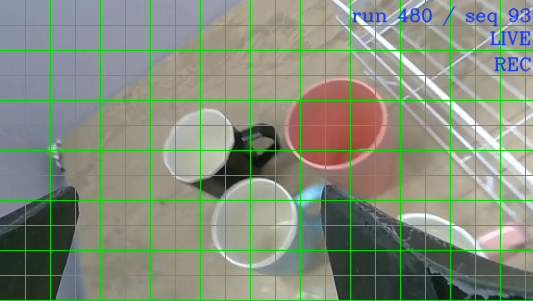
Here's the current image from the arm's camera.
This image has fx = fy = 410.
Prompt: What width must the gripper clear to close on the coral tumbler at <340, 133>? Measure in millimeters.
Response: 97 mm

